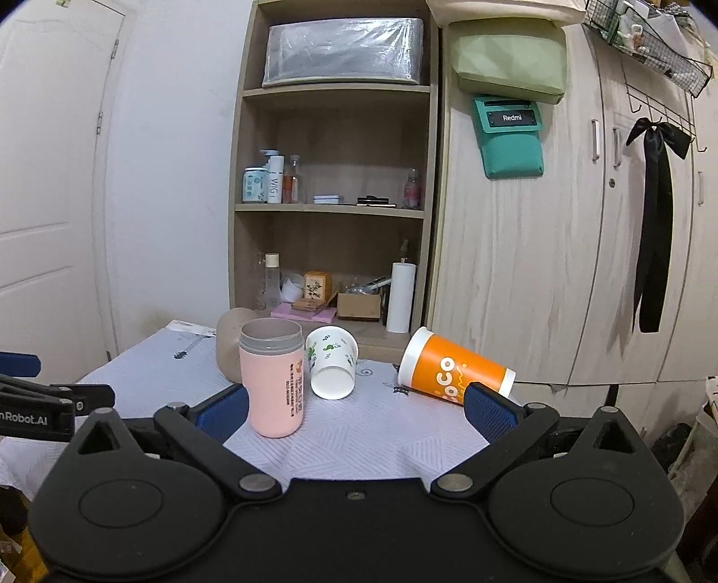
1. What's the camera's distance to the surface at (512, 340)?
28 in.
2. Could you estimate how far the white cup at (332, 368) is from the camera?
15 in.
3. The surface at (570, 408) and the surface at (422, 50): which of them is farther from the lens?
The surface at (570, 408).
